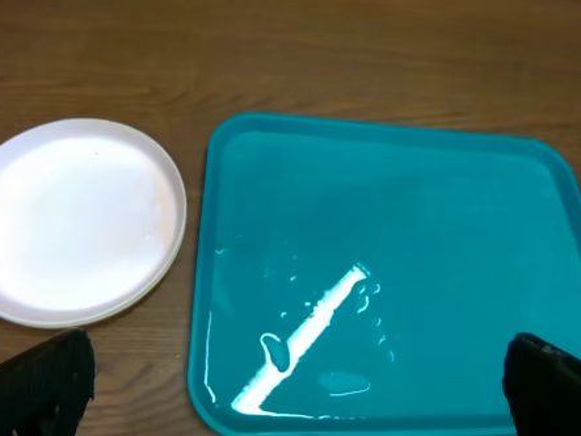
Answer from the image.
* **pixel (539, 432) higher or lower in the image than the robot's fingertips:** Lower.
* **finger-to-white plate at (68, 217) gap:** 35.1 cm.
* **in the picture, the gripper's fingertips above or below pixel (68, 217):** Below.
